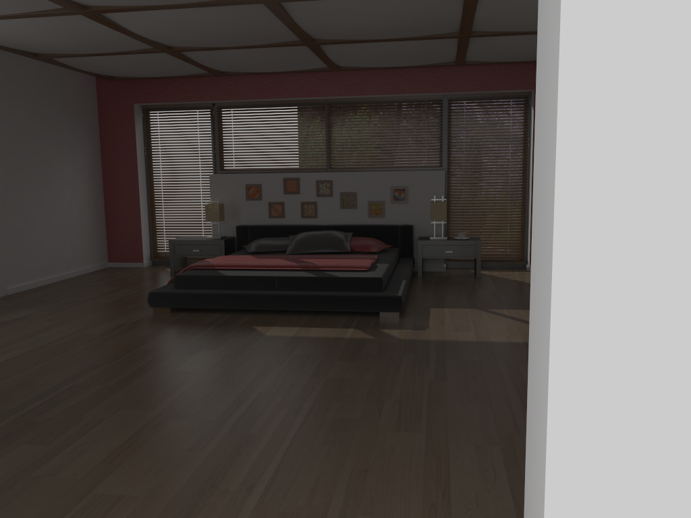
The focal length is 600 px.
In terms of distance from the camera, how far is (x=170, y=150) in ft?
25.8

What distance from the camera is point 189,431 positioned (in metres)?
2.74

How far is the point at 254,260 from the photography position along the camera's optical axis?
5.77 meters

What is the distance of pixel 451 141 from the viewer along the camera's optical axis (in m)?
7.24

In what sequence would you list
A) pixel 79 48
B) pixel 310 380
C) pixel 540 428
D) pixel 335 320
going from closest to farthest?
pixel 540 428 < pixel 310 380 < pixel 335 320 < pixel 79 48

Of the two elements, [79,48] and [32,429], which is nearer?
[32,429]

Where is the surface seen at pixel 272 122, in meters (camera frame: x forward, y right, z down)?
(7.59, -0.92, -1.73)

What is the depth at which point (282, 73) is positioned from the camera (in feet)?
23.8

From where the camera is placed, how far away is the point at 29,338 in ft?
14.4

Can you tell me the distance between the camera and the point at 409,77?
23.1 feet

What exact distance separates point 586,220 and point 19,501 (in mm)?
2209

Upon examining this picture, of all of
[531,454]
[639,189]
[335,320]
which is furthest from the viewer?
[335,320]

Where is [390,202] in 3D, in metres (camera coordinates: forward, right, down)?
(7.16, 0.54, -0.68)

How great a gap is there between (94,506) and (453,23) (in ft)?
14.0

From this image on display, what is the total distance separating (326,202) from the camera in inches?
287

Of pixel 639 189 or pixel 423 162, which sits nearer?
pixel 639 189

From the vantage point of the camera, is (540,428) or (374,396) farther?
(374,396)

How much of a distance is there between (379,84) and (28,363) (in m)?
4.91

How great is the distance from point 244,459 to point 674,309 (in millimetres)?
1981

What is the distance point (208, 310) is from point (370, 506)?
135 inches

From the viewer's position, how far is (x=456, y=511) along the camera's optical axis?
6.73 ft

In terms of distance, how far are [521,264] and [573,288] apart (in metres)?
6.72

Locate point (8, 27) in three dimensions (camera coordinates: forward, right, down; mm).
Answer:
(4711, -2654, -1825)
